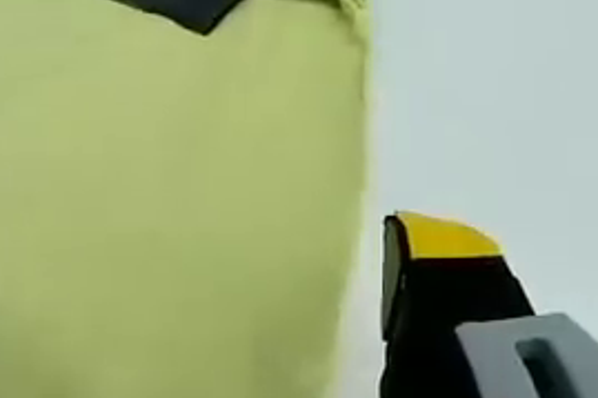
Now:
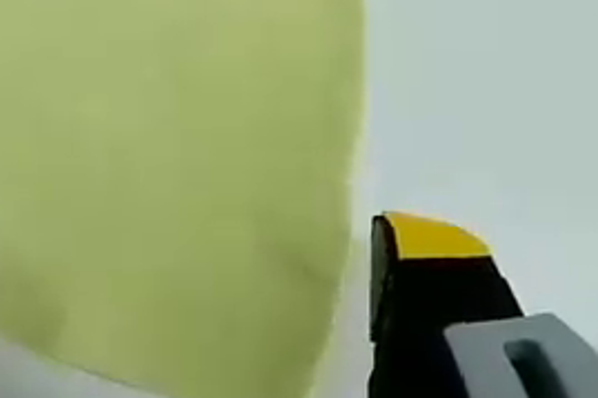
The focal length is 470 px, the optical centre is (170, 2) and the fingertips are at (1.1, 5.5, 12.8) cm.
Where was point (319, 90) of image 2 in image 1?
[317, 224]
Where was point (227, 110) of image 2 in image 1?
[225, 244]
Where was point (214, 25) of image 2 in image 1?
[215, 157]
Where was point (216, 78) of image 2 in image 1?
[215, 213]
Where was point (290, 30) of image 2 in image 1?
[291, 163]
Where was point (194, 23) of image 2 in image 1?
[195, 154]
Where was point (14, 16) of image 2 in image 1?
[15, 133]
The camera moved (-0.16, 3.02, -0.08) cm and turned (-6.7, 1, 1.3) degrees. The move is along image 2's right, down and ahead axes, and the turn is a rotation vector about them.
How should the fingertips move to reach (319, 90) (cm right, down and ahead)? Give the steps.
Same point in image 1: (317, 224)
Lens distortion: too large to triangulate
Estimated depth ≈ 15.7 cm
Right of the camera ≈ 5.2 cm
Down from the camera ≈ 3.1 cm
From the fingertips = (right, down, depth) − fingertips = (5.2, 3.1, 15.7) − (1.1, 5.5, 12.8) = (4.1, -2.4, 2.9) cm
Is that point where the fingertips would close? no
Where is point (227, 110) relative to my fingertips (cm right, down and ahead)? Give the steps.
Same point in image 1: (225, 244)
Lens distortion: too large to triangulate
Estimated depth ≈ 15.6 cm
Right of the camera = (x − centre x) × depth ÷ focal length = (227 − 170) × 15.6 ÷ 470 = 1.9 cm
Down from the camera = (y − centre y) × depth ÷ focal length = (110 − 2) × 15.6 ÷ 470 = 3.6 cm
From the fingertips = (right, down, depth) − fingertips = (1.9, 3.6, 15.6) − (1.1, 5.5, 12.8) = (0.8, -1.9, 2.8) cm
Is that point where the fingertips would close? no
